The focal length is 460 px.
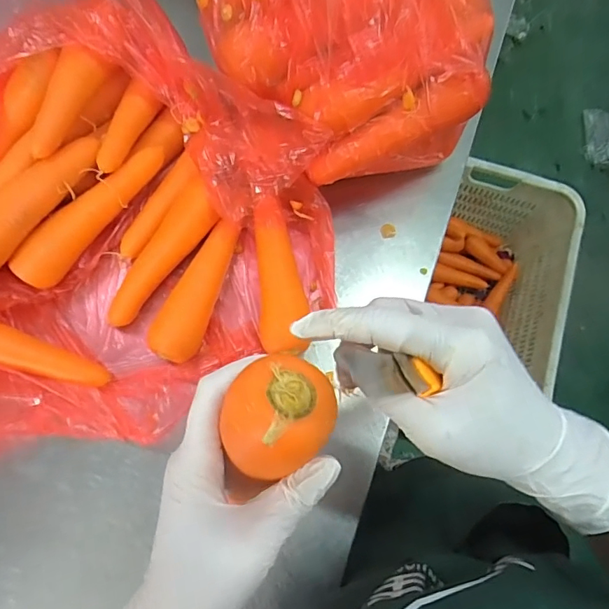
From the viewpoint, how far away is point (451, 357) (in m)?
0.198

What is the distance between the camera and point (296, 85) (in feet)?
1.277

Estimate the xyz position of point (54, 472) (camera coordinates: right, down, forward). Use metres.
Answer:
(-0.235, 0.158, 0.436)

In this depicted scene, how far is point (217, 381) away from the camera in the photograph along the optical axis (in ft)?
0.751

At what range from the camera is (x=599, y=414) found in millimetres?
1110

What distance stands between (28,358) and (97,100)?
266 millimetres

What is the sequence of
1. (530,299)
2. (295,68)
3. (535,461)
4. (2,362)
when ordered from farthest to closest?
(530,299)
(2,362)
(295,68)
(535,461)

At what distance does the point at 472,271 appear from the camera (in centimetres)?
119.1

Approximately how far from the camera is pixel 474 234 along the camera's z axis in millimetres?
1152

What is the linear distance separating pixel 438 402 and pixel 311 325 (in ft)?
0.219

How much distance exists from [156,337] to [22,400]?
0.137 metres

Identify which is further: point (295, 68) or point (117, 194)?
point (117, 194)

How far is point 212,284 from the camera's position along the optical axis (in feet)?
1.470

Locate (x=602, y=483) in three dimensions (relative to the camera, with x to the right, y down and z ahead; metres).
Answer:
(0.136, 0.082, 0.211)

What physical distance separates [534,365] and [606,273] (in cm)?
46.9

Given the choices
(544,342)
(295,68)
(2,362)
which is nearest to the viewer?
(295,68)

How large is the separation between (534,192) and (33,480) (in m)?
1.058

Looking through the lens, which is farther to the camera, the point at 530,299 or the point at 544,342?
the point at 530,299

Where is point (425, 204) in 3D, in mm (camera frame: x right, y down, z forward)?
(129, -106, 493)

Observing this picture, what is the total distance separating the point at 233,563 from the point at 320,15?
371 millimetres

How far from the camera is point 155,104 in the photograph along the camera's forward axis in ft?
1.529

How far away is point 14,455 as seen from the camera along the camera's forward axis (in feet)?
1.456
